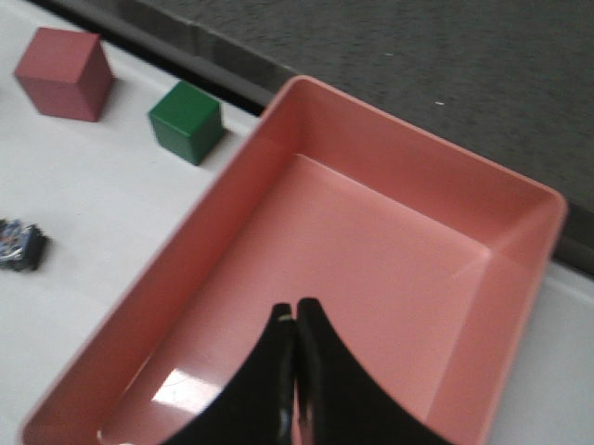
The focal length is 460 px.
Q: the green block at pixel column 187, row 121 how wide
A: 6.5 cm
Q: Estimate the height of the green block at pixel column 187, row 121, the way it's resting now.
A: 5.1 cm
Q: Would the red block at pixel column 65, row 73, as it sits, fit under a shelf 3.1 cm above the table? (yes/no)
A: no
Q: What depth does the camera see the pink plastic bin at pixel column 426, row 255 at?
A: 43.0 cm
